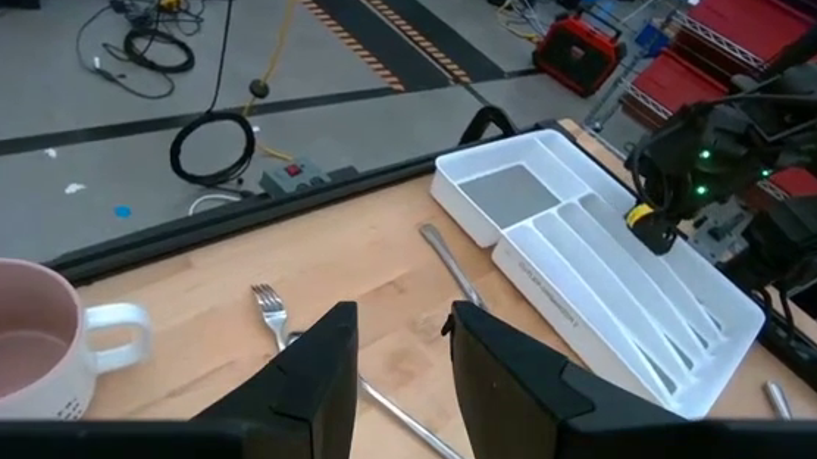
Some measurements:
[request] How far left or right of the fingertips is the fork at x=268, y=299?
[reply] 9.6 cm to the left.
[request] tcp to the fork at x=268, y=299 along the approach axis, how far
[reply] Roughly 28.8 cm.
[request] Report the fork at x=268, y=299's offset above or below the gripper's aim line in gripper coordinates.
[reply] 13.6 cm down.
